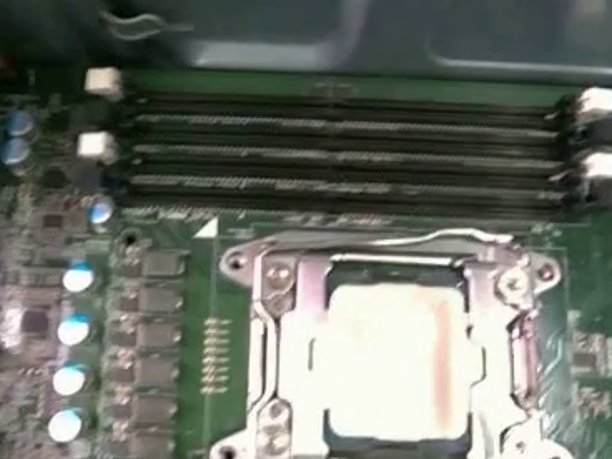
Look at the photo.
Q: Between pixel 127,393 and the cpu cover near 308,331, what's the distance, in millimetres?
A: Somewhere around 55 mm.
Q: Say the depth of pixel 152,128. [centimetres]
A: 20.1 cm from the camera.
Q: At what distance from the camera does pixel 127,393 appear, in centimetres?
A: Somewhere near 18.5 cm.
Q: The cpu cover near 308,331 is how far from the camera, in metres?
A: About 0.188 m from the camera.
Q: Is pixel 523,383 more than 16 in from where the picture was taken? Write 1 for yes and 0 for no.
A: 0
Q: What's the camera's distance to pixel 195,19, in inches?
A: About 7.6 in from the camera.
